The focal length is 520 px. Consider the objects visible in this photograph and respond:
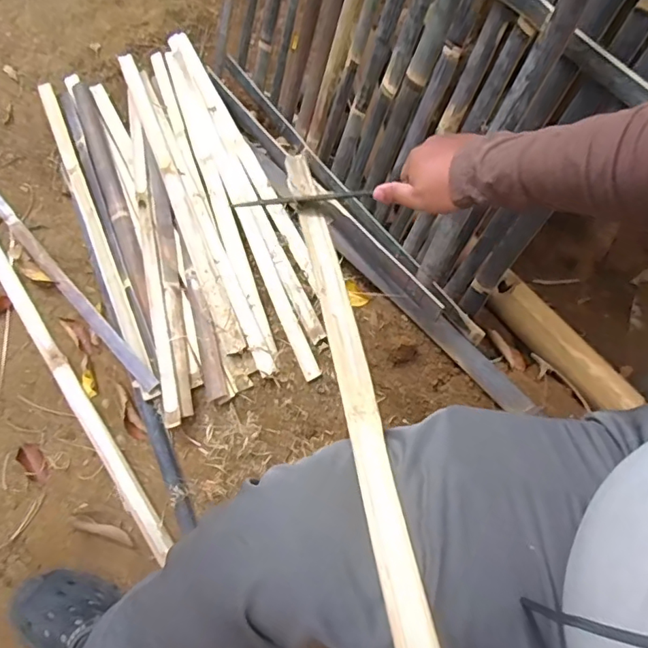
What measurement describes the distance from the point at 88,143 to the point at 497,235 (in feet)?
3.077

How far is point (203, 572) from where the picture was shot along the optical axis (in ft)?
1.480

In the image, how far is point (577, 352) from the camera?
87.9 cm

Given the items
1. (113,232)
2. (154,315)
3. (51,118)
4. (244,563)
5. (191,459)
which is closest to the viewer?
(244,563)

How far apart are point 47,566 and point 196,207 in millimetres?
716

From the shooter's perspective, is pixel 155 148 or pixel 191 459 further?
pixel 155 148

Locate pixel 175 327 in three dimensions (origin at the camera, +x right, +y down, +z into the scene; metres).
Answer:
(-0.279, 0.007, 0.966)

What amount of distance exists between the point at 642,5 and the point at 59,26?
1400 mm

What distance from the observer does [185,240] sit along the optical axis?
107.6 centimetres

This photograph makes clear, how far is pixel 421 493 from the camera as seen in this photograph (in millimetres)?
414

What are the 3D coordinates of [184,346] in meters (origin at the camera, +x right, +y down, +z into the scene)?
(-0.257, 0.042, 0.950)

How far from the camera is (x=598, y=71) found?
0.625 meters

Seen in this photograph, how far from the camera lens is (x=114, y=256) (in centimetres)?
105.4

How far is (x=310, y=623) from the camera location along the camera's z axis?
1.284 ft

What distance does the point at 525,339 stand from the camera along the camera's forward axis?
0.923 metres

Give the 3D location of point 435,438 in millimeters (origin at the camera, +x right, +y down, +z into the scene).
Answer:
(95, 98, 440)

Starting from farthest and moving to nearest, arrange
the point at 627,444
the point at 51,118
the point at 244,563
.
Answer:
the point at 51,118 > the point at 627,444 > the point at 244,563

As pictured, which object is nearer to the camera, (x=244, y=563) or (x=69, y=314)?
(x=244, y=563)

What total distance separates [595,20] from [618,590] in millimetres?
602

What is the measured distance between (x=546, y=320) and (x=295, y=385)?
0.448 metres

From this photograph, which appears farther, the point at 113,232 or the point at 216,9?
the point at 216,9

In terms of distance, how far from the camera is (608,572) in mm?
329

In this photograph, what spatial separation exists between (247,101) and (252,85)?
0.044m
